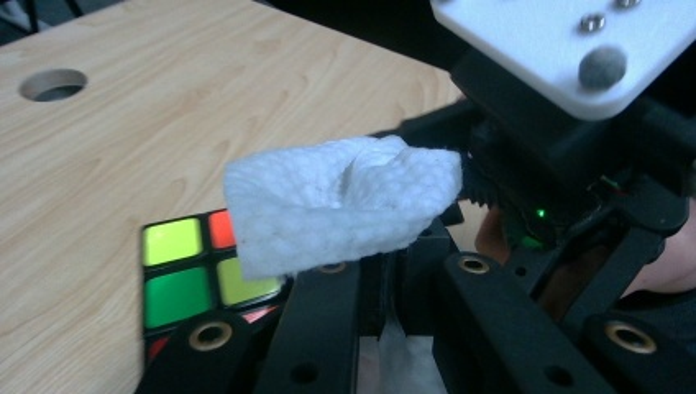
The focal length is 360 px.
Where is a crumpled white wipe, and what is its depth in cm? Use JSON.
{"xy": [340, 201], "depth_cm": 9.2}
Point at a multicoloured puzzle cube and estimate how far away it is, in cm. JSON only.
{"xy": [192, 273], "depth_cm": 9.9}
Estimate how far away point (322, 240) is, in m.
0.076
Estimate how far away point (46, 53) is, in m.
0.332
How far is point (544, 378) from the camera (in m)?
0.046
